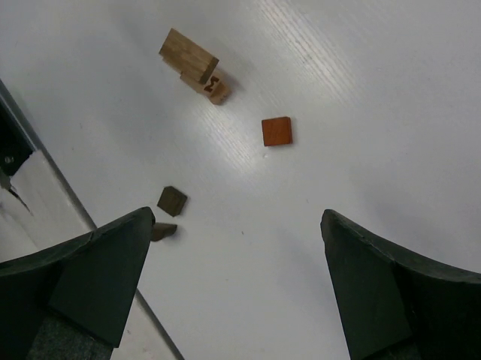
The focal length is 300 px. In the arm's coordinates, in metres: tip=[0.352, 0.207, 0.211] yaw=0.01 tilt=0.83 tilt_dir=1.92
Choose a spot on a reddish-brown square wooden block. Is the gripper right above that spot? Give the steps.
Reddish-brown square wooden block: at (276, 129)
Where the gripper would land: (303, 178)
Offset right in the image ~ -0.028 m
Offset up in the image ~ 0.054 m
Image right, in the arm's axes = (cos(yaw), sin(yaw)) = (cos(0.01), sin(0.01)) = (1.000, 0.010)
Image up, in the arm's axes = (-sin(yaw), cos(yaw)) = (-0.010, 1.000)
Move = offset right * image right + offset up * image up = -0.028 * (1.000, 0.010) + 0.054 * (-0.010, 1.000) = (-0.029, 0.054) m
Goal = tip + move = (0.352, 0.207) + (-0.029, 0.054) = (0.323, 0.261) m
Distance to move = sqrt((-0.029)**2 + 0.054**2) = 0.061 m
Lined up (within 0.02 m)? 0.061 >= 0.02, so no
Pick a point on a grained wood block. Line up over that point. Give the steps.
Grained wood block: at (186, 56)
Where the gripper would land: (303, 178)
Offset right in the image ~ -0.112 m
Offset up in the image ~ 0.127 m
Image right, in the arm's axes = (cos(yaw), sin(yaw)) = (cos(0.01), sin(0.01)) = (1.000, 0.010)
Image up, in the arm's axes = (-sin(yaw), cos(yaw)) = (-0.010, 1.000)
Move = offset right * image right + offset up * image up = -0.112 * (1.000, 0.010) + 0.127 * (-0.010, 1.000) = (-0.113, 0.126) m
Goal = tip + move = (0.352, 0.207) + (-0.113, 0.126) = (0.239, 0.333) m
Distance to move = sqrt((-0.113)**2 + 0.126**2) = 0.169 m
Already lined up (within 0.02 m)? 0.169 >= 0.02, so no
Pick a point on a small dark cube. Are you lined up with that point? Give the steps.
Small dark cube: at (173, 200)
Where the gripper would land: (303, 178)
Offset right in the image ~ -0.163 m
Offset up in the image ~ -0.033 m
Image right, in the arm's axes = (cos(yaw), sin(yaw)) = (cos(0.01), sin(0.01)) = (1.000, 0.010)
Image up, in the arm's axes = (-sin(yaw), cos(yaw)) = (-0.010, 1.000)
Move = offset right * image right + offset up * image up = -0.163 * (1.000, 0.010) + (-0.033) * (-0.010, 1.000) = (-0.163, -0.035) m
Goal = tip + move = (0.352, 0.207) + (-0.163, -0.035) = (0.189, 0.172) m
Distance to move = sqrt((-0.163)**2 + (-0.035)**2) = 0.167 m
Lined up (within 0.02 m)? 0.167 >= 0.02, so no
